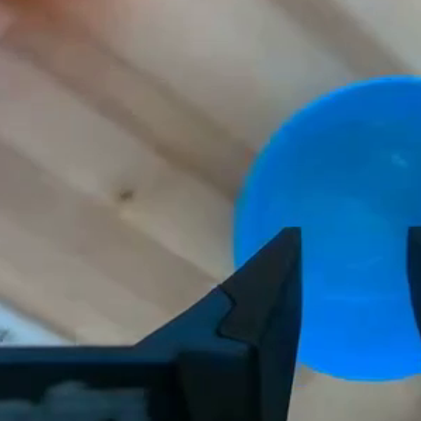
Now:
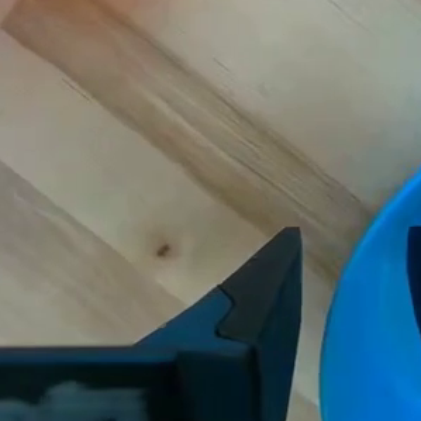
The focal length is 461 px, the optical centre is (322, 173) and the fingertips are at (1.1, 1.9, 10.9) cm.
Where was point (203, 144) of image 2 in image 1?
[148, 118]
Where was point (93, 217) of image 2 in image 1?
[73, 174]
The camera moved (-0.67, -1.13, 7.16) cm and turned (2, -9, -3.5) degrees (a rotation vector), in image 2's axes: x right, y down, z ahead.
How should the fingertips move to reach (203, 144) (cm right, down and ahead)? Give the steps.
Same point in image 1: (148, 118)
Lens distortion: small
Without the rotation = (148, 118) rotated by (-2, 9, 3.5) degrees = (230, 128)
Shift in x = 230 - 203 = 27 px
Pixels from centre = 230 - 322 = -92 px
Depth = (focal length · move right - pixels from centre · move ahead) / shift = (461 · (-0.67) - (-92) · 7.16) / 27 = (-308.87 - (-658.72)) / 27 = 349.85 / 27 = 13.0 cm
Right of the camera = (x - centre x) · depth / focal length = (203 - 322) · 13.0 / 461 = -3.4 cm
Down from the camera = (y - centre y) · depth / focal length = (144 - 173) · 13.0 / 461 = -0.8 cm
From the fingertips = (right, down, depth) - fingertips = (-3.4, -0.8, 13.0) - (1.1, 1.9, 10.9) = (-4.5, -2.7, 2.1) cm
Between the fingers? no
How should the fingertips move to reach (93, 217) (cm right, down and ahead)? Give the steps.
Same point in image 1: (73, 174)
Lens distortion: small
Without the rotation = (73, 174) rotated by (-2, 9, 3.5) degrees = (160, 177)
Shift in x = 160 - 93 = 67 px
Pixels from centre = 160 - 322 = -162 px
Depth = (focal length · move right - pixels from centre · move ahead) / shift = (461 · (-0.67) - (-162) · 7.16) / 67 = (-308.87 - (-1159.92)) / 67 = 851.05 / 67 = 12.7 cm
Right of the camera = (x - centre x) · depth / focal length = (93 - 322) · 12.7 / 461 = -6.3 cm
Down from the camera = (y - centre y) · depth / focal length = (217 - 173) · 12.7 / 461 = 1.2 cm
From the fingertips = (right, down, depth) - fingertips = (-6.3, 1.2, 12.7) - (1.1, 1.9, 10.9) = (-7.4, -0.7, 1.8) cm
Between the fingers? no
